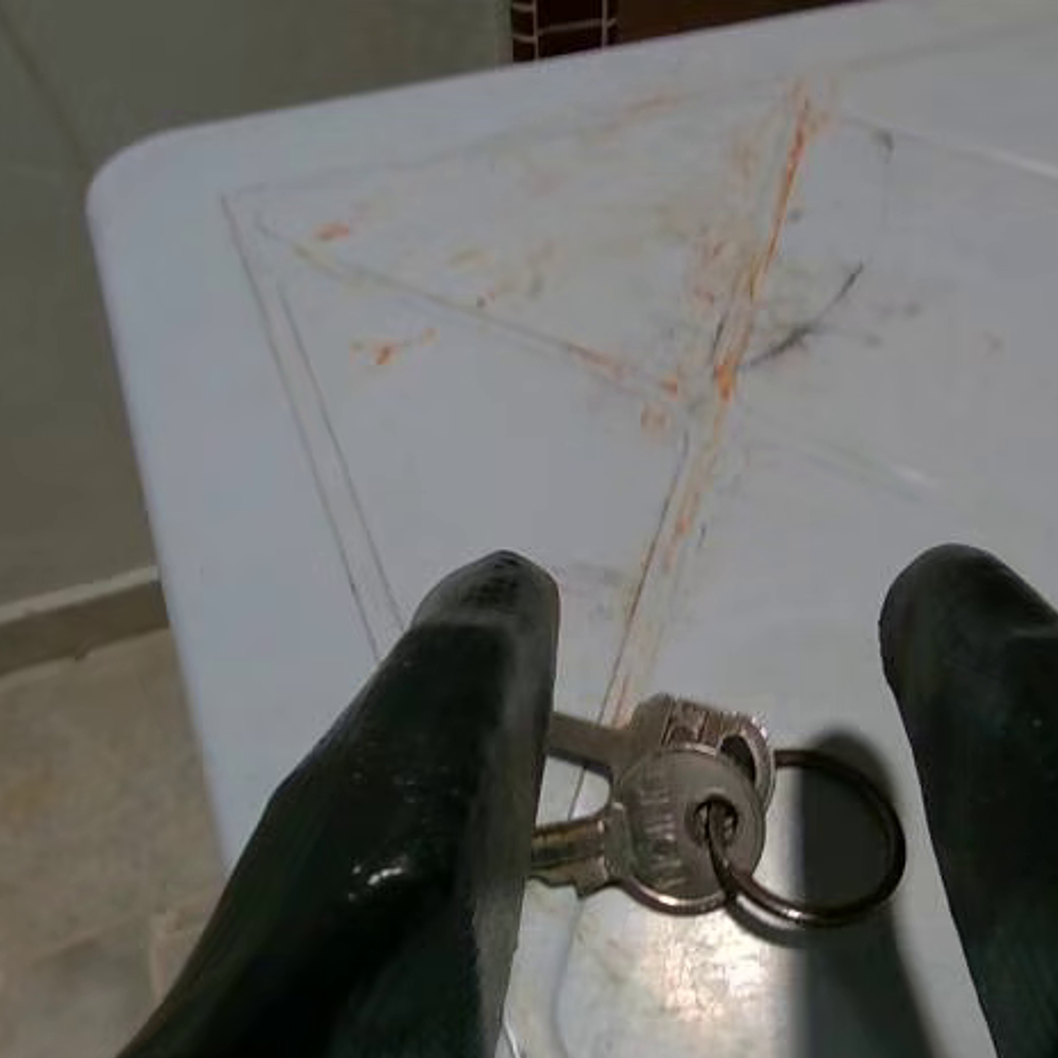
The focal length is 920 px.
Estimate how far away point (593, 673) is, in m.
0.134
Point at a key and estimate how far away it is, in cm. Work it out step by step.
Pixel: (644, 844)
Opposite edges: (638, 896), (666, 749)
Size in the image = √((666 − 638)² + (896 − 749)²) = 150 px
True size ≈ 2.0 cm
Distance = focal length × true size / size in the image = 920 × 2.0 / 150 = 12.3 cm
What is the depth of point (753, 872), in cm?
11.8
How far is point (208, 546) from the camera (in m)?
0.143
